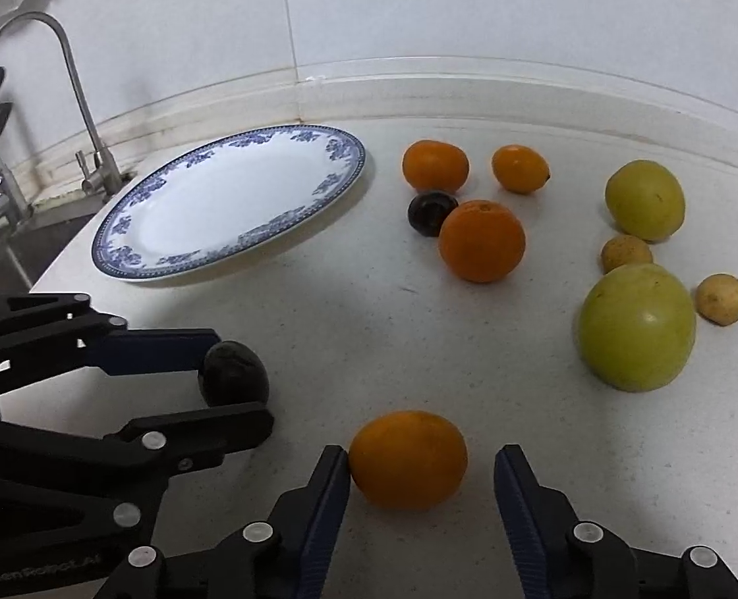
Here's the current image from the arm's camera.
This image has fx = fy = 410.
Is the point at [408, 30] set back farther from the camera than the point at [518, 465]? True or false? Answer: true
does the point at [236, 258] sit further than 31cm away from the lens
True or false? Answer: false
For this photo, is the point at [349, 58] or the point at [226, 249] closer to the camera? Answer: point at [226, 249]
